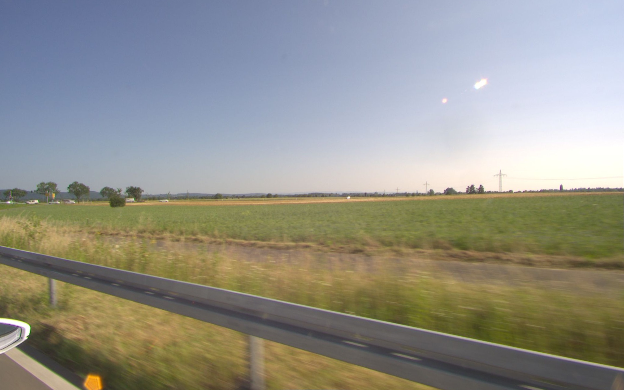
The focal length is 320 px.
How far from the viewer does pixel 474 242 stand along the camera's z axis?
29.5 ft

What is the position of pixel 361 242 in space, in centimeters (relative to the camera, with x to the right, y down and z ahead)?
(158, 128, 1027)

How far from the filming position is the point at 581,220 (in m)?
14.1

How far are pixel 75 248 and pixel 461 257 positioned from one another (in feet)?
33.4

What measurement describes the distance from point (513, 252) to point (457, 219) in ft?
26.7

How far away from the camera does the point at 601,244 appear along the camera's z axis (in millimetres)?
7855

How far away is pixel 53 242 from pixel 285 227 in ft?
30.5

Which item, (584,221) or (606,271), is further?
(584,221)

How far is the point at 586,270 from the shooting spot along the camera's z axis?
683cm

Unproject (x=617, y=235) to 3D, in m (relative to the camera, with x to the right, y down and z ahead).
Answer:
(9.21, 0.99, 9.62)

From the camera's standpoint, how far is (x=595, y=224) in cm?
1195

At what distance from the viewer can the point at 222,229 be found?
16590 mm

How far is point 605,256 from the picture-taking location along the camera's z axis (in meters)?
7.33

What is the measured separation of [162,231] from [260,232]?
6.17m

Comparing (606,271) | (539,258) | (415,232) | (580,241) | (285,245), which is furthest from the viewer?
(415,232)

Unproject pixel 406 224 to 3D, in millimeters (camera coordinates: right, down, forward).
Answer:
(4365, 1034, 14790)

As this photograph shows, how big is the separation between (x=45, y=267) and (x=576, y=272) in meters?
9.65

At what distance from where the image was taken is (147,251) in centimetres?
731

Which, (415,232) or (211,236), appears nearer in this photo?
(415,232)

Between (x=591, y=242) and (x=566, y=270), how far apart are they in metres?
2.21

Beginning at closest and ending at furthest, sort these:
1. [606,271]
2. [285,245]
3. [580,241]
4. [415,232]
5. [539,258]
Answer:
[606,271] < [539,258] < [580,241] < [285,245] < [415,232]

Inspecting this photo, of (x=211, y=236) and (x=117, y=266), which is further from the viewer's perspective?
(x=211, y=236)

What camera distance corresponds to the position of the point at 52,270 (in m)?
4.46
